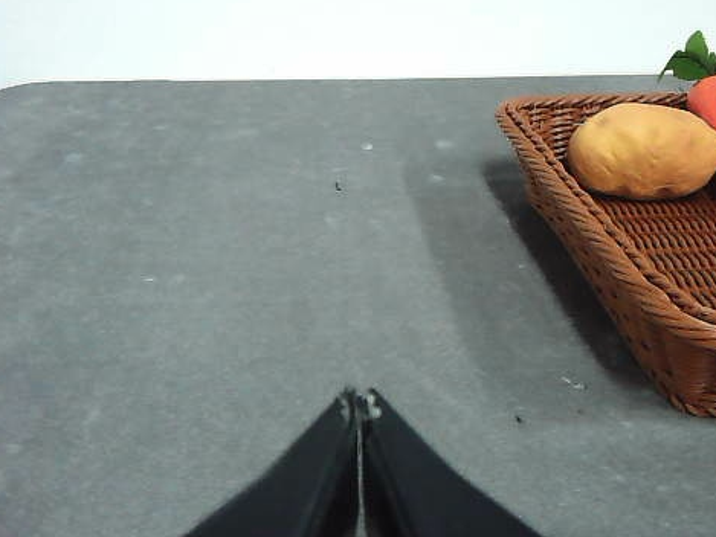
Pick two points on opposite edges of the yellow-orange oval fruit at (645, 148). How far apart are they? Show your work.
Real size ≈ 6.1 cm
Edge pixels: (636, 199), (653, 105)
Apparent size = √((653 - 636)² + (199 - 105)²) = 96 px
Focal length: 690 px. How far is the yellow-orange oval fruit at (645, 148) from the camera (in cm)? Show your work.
Distance from the camera = focal length · real size / apparent size = 690 · 6.1 / 96 = 43.8 cm
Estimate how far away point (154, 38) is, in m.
0.703
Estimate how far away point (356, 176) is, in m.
0.521
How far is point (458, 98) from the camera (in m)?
0.691
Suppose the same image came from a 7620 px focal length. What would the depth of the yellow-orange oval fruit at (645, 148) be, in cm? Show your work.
Distance from the camera = focal length · real size / apparent size = 7620 · 6.1 / 96 = 484.2 cm
